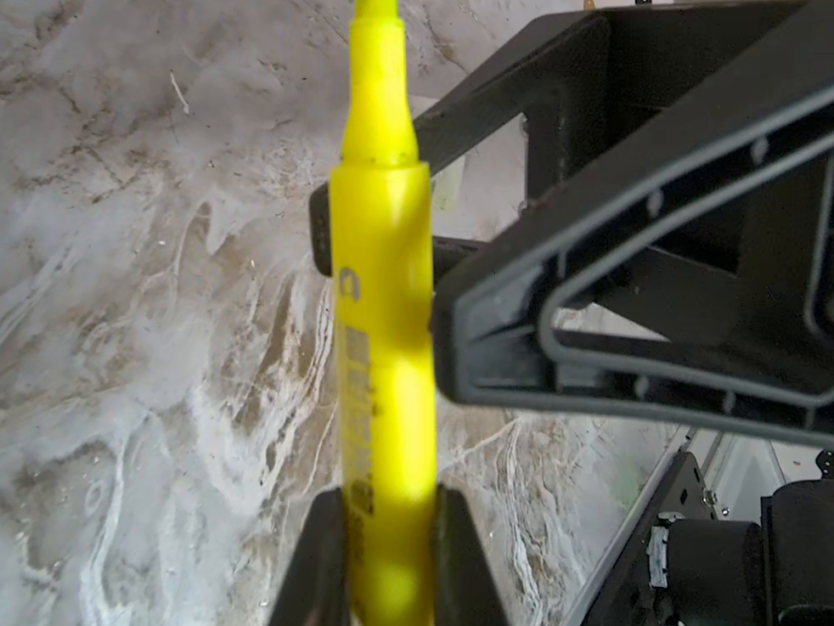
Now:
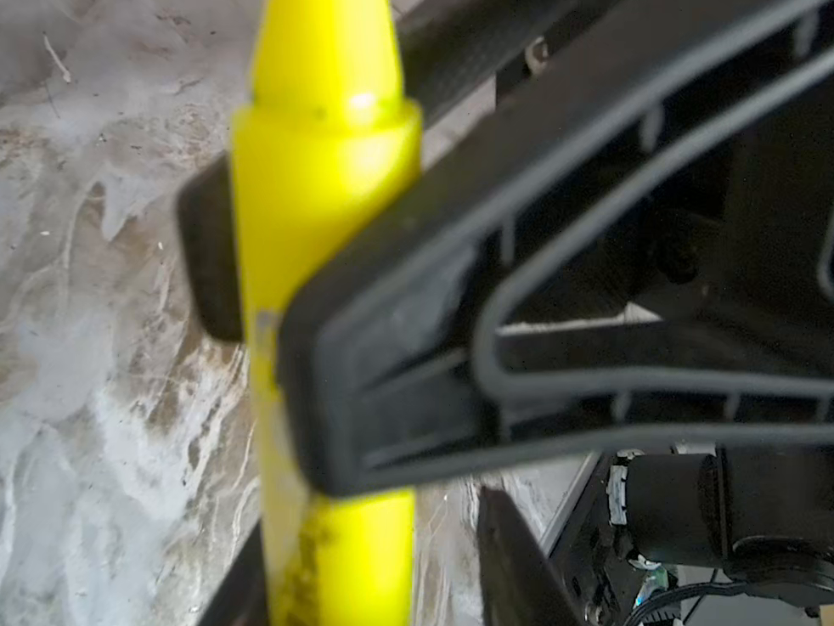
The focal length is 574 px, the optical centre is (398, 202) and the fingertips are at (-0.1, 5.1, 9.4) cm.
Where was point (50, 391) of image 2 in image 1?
[157, 382]
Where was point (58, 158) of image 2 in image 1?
[175, 178]
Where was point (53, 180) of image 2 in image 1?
[170, 197]
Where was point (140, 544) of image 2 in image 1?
[221, 535]
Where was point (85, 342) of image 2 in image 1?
[187, 343]
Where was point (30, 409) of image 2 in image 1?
[140, 397]
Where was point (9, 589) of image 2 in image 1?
[114, 557]
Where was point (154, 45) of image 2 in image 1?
[256, 86]
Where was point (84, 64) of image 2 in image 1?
[200, 99]
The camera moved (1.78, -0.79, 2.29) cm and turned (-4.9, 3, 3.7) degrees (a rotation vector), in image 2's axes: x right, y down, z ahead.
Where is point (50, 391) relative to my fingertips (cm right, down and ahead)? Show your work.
Same point in image 1: (157, 382)
Lens distortion: small
Corrected for the turn = (157, 382) rotated by (4.9, -3, -3.7) degrees = (138, 349)
Parallax in x = 138 - 50 = 88 px
Pixels from centre = 138 - 398 = -260 px
Depth = (focal length × move right - pixels from centre × move ahead) / parallax = (574 × 1.78 - (-260) × 2.29) / 88 = (1021.72 - (-595.4)) / 88 = 1617.12 / 88 = 18.4 cm
Right of the camera ≈ -11.2 cm
Down from the camera ≈ 5.6 cm
From the fingertips = (right, down, depth) - fingertips = (-11.2, 5.6, 18.4) - (-0.1, 5.1, 9.4) = (-11.1, 0.5, 9.0) cm
Would the fingertips close on that exact spot? no
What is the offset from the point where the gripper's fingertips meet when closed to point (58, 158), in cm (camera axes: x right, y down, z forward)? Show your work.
Same point in image 1: (175, 178)
Lens distortion: small
Corrected for the turn = (175, 178) rotated by (4.9, -3, -3.7) degrees = (135, 143)
Parallax in x = 135 - 58 = 77 px
Pixels from centre = 135 - 398 = -263 px
Depth = (focal length × move right - pixels from centre × move ahead) / parallax = (574 × 1.78 - (-263) × 2.29) / 77 = (1021.72 - (-602.27)) / 77 = 1623.99 / 77 = 21.1 cm
Right of the camera = (x - centre x) × depth / focal length = (58 - 398) × 21.1 / 574 = -12.5 cm
Down from the camera = (y - centre y) × depth / focal length = (158 - 202) × 21.1 / 574 = -1.6 cm
From the fingertips = (right, down, depth) - fingertips = (-12.5, -1.6, 21.1) - (-0.1, 5.1, 9.4) = (-12.4, -6.7, 11.7) cm
Would the fingertips close on that exact spot? no
